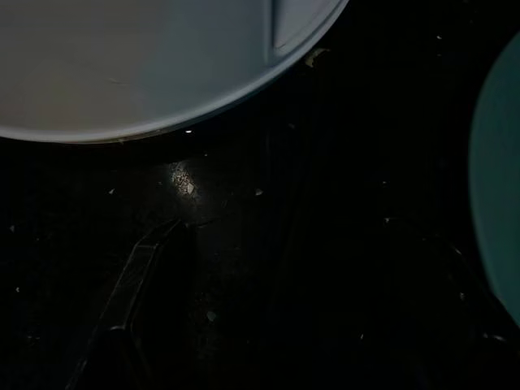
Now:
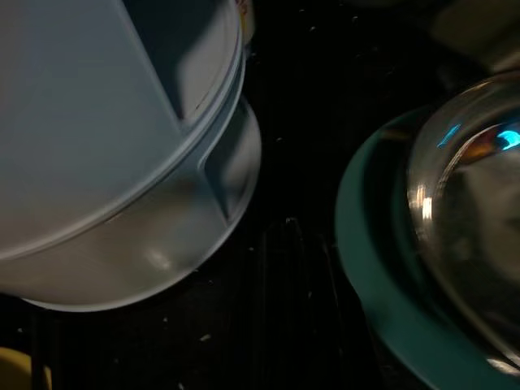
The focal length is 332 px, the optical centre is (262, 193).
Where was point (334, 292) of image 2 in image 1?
on the gripper
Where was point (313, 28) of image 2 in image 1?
out of view
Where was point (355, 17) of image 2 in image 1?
out of view
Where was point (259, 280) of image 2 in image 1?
on the gripper
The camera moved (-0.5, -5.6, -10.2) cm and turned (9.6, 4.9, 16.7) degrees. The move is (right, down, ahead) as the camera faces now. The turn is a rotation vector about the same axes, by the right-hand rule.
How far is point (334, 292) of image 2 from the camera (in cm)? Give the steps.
In image 1: it moves with the camera, so can't triangulate
Depth: about 7.6 cm
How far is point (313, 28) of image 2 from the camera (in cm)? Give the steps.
In image 1: out of view, so can't triangulate
Depth: about 35.4 cm
